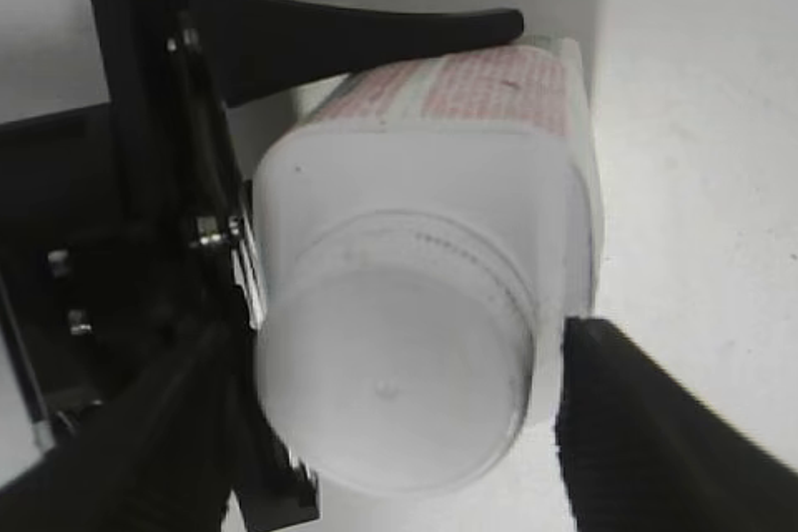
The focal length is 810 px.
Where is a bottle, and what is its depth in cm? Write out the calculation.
Location: (429, 206)
Edges: (265, 270), (598, 267)
Apparent size = sqrt((598 - 265)^2 + (270 - 267)^2) = 333 px
Physical size ≈ 5.3 cm
Distance = focal length * physical size / apparent size = 810 * 5.3 / 333 = 12.9 cm
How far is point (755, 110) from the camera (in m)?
0.205
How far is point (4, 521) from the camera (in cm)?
7.2
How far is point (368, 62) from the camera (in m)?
0.171
